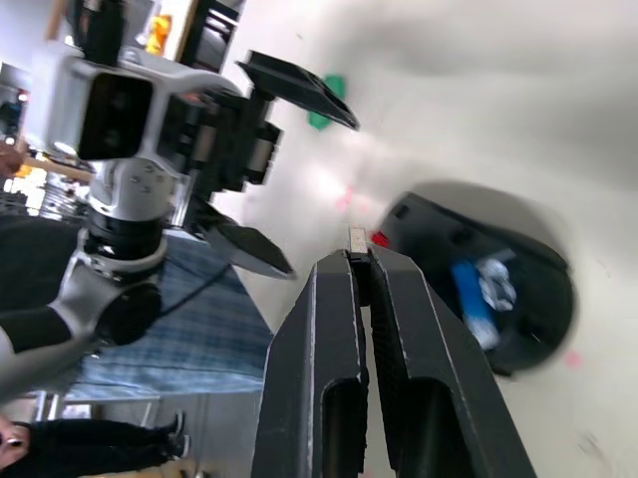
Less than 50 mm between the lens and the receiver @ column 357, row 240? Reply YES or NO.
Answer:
NO
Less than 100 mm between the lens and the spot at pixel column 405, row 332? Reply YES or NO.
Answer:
YES
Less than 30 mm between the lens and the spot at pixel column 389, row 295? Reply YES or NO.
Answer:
NO
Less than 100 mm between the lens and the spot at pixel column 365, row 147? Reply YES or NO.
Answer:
NO
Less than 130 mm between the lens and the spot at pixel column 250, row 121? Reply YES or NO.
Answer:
NO
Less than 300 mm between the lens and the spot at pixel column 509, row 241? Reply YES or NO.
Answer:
YES
